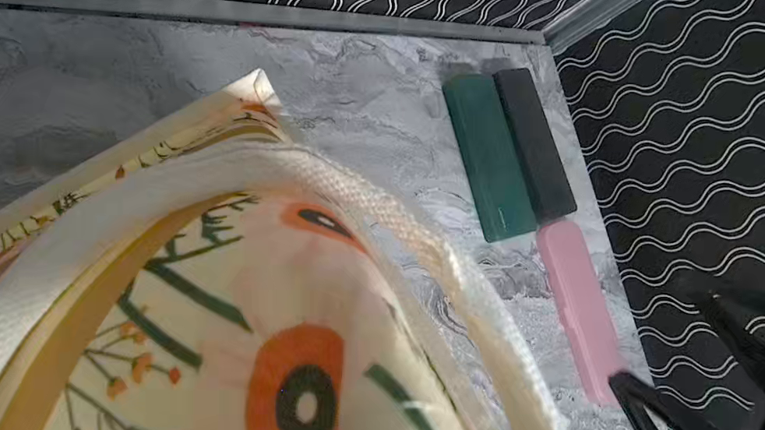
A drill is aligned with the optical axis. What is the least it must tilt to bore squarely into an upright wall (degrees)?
52
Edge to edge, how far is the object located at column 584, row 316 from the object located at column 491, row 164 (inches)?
1
